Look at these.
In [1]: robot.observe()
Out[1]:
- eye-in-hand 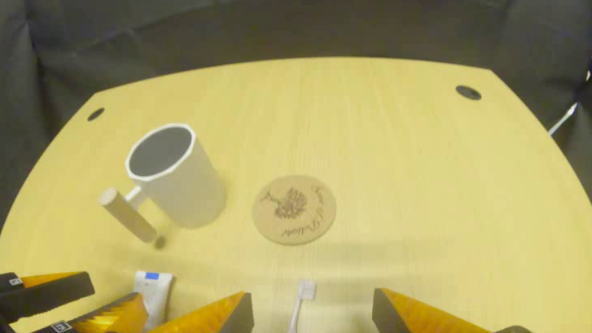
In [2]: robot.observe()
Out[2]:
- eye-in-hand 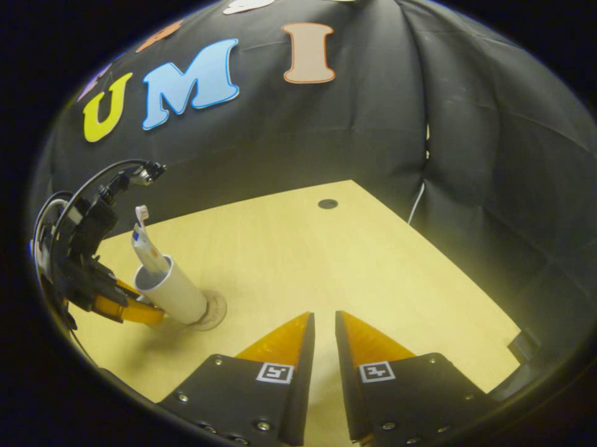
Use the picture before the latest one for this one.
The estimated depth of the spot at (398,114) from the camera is 0.384 m.
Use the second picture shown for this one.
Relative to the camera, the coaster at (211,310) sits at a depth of 0.255 m.
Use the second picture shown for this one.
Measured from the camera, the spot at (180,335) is 0.221 m away.
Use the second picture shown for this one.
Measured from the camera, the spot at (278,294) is 0.280 m away.
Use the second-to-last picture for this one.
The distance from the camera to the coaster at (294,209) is 0.263 m.
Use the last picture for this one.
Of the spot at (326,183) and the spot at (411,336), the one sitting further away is the spot at (326,183).
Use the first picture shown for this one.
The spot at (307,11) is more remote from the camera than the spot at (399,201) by 0.228 m.
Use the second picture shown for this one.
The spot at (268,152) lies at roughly 0.562 m from the camera.
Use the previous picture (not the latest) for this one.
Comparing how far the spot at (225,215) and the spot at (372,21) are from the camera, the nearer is the spot at (225,215).
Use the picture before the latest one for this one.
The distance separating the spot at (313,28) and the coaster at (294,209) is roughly 0.478 m.
